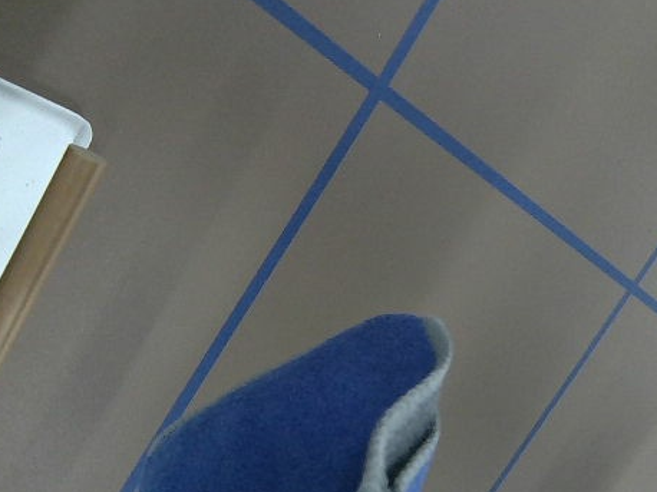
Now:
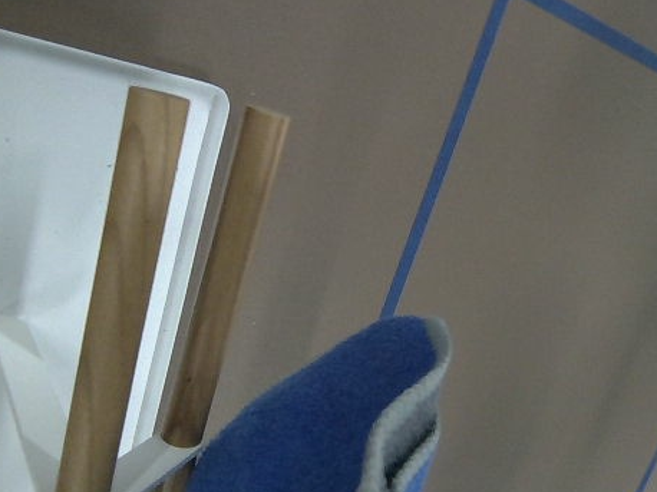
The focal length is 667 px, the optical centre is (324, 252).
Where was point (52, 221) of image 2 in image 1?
out of view
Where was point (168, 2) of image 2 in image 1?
[55, 37]
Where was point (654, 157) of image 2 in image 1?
[494, 268]
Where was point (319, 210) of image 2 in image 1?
[164, 245]
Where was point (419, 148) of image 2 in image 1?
[271, 212]
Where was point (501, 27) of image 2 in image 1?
[365, 127]
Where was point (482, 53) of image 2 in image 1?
[344, 145]
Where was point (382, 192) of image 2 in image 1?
[228, 243]
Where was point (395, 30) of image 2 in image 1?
[265, 108]
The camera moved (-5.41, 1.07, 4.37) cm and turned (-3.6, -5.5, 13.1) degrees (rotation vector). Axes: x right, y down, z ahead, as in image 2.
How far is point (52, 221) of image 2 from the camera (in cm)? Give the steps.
Match in image 1: out of view, so can't triangulate
Depth ~ 28.4 cm
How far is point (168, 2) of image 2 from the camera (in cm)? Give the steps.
Match in image 1: (55, 37)
Lens distortion: small
Corrected for the turn = (55, 37) rotated by (3.6, 5.5, -13.1) degrees = (77, 58)
Disparity in x = 77 - 168 = -91 px
Pixels from centre = 77 - 324 = -247 px
Depth = (focal length * move right - pixels from centre * move ahead) / disparity = (667 * (-5.41) - (-247) * 4.37) / (-91) = (-3608.47 - (-1079.39)) / (-91) = -2529.08 / (-91) = 27.8 cm
